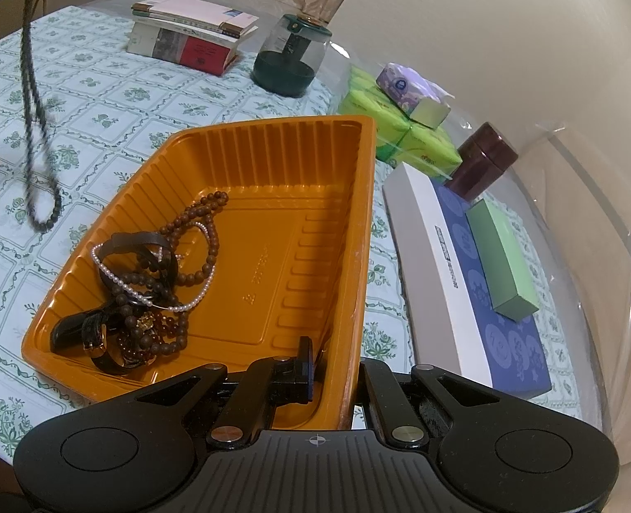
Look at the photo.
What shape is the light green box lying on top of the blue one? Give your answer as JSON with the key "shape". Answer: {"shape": "rectangular box"}
What depth would a depth sensor at the camera report for pixel <376, 44>? Reply in plain English. Answer: About 107.0 cm from the camera.
Of the brown canister at <485, 161> and the patterned tablecloth at <90, 109>, which is a longer way from the camera? Reply in plain English. Answer: The brown canister is the farther one.
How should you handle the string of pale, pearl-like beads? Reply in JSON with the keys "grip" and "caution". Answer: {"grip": "pinch the strand gently and lift it slowly", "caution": "it is tangled with other items, so avoid pulling hard or the string may snap"}
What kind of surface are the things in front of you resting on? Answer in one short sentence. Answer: They are on a table covered with a pale cloth that has a green leafy pattern.
